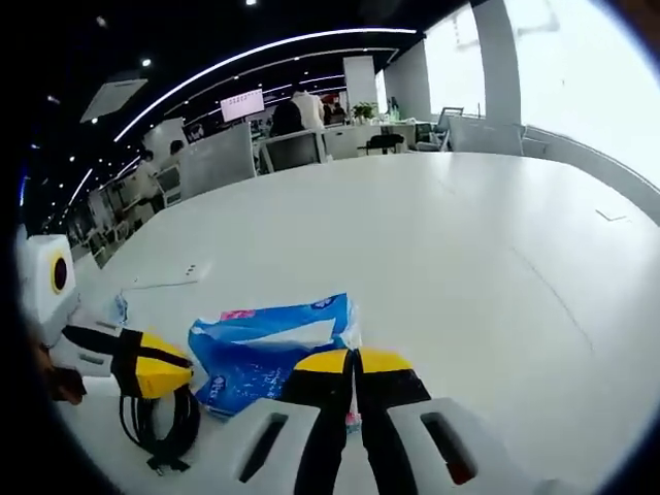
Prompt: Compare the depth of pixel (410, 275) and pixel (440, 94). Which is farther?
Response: Pixel (440, 94) is the more distant one.

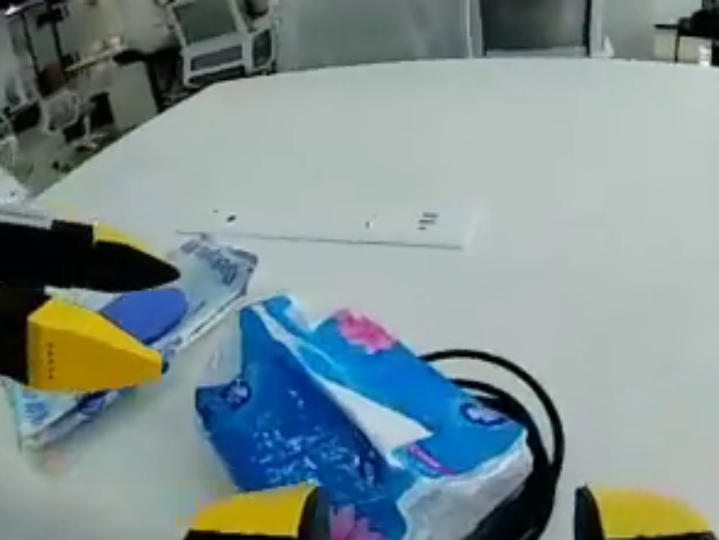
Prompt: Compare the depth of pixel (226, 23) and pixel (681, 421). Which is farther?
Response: Pixel (226, 23) is the more distant one.

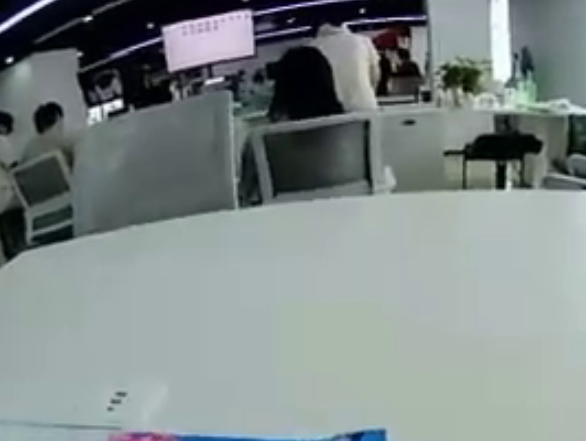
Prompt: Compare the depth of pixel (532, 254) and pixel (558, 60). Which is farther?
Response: Pixel (558, 60) is the more distant one.

